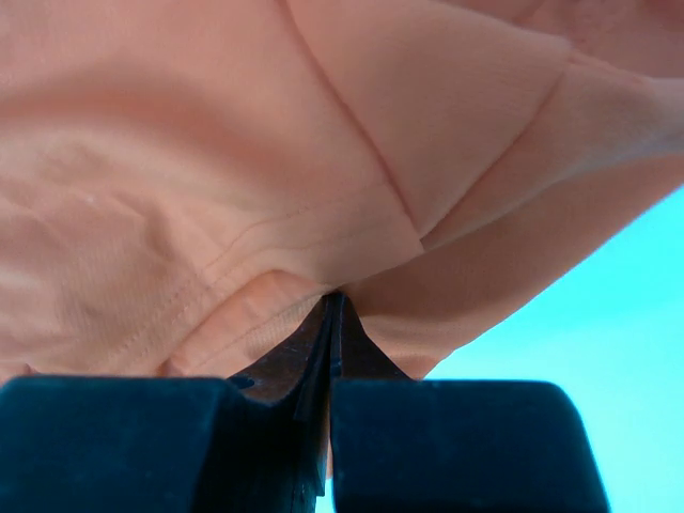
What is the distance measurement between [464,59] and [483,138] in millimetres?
21

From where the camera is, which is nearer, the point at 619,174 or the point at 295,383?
the point at 295,383

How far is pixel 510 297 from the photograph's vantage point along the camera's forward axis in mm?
135

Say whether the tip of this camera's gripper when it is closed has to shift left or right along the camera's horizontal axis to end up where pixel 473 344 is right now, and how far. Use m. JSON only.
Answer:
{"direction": "right", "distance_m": 0.050}

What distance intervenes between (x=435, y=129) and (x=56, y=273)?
5.30 inches

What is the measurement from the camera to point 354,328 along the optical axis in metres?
0.112

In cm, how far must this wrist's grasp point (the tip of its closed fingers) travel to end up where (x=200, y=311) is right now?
4.9

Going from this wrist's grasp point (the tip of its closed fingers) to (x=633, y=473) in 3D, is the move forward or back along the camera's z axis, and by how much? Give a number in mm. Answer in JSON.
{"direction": "forward", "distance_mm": 33}

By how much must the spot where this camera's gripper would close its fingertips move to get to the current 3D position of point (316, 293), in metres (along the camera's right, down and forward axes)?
(-0.006, -0.005, -0.009)

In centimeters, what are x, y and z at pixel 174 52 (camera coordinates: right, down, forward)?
(-4.7, -5.4, 11.2)

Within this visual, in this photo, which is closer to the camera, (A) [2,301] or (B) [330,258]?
(B) [330,258]

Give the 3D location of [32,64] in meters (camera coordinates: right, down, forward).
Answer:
(-0.087, -0.052, 0.114)

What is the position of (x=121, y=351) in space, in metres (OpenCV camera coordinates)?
(-0.088, 0.037, 0.159)

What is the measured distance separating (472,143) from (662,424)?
0.141 meters

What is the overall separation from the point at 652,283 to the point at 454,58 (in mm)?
94

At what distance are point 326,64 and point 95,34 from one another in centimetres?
6.2

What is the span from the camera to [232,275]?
144 millimetres

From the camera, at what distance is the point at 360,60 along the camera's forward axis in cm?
10.7

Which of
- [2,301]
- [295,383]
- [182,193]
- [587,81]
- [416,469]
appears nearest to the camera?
[416,469]

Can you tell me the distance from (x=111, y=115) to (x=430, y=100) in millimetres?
89

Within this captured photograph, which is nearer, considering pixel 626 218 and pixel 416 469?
pixel 416 469

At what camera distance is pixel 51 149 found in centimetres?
12.4

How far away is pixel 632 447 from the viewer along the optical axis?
0.173m

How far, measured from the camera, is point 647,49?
0.099 metres

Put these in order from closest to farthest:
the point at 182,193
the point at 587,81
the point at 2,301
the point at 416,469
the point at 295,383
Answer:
the point at 416,469, the point at 295,383, the point at 587,81, the point at 182,193, the point at 2,301

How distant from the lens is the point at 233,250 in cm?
13.9

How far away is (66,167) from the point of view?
12.8 cm
